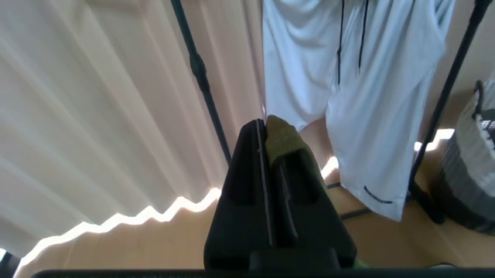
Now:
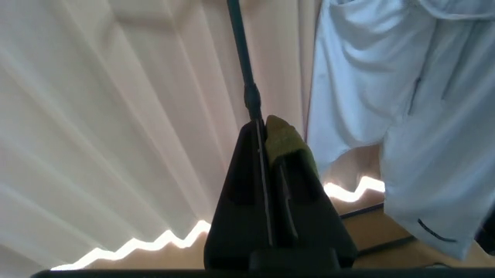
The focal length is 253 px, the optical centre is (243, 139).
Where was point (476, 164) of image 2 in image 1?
[394, 124]
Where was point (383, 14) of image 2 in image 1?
out of view
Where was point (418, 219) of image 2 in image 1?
[364, 186]
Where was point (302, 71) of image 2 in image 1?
[252, 50]
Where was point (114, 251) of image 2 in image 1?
[99, 224]
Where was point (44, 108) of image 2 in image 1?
[28, 82]
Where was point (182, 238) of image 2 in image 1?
[162, 212]
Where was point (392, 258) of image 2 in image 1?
[349, 225]
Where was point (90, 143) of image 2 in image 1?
[70, 115]
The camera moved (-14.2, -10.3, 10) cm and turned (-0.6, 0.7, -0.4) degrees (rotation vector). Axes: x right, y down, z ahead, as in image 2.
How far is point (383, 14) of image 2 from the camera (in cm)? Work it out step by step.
Match in image 1: out of view, so can't triangulate
Depth by eye ~ 53.3 cm
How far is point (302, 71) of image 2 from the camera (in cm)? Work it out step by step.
Match in image 1: (252, 50)
Lens distortion: small
With the camera's turn undone = (252, 50) rotated by (0.6, -0.7, 0.4) degrees = (250, 47)
Disparity in x = 250 - 302 = -52 px
Pixels from centre = 250 - 243 = 7 px
Depth = (focal length * move right - pixels from centre * move ahead) / disparity = (253 * (-14.2) - 7 * 10) / (-52) = (-3592.6 - 70) / (-52) = -3662.6 / (-52) = 70.4 cm
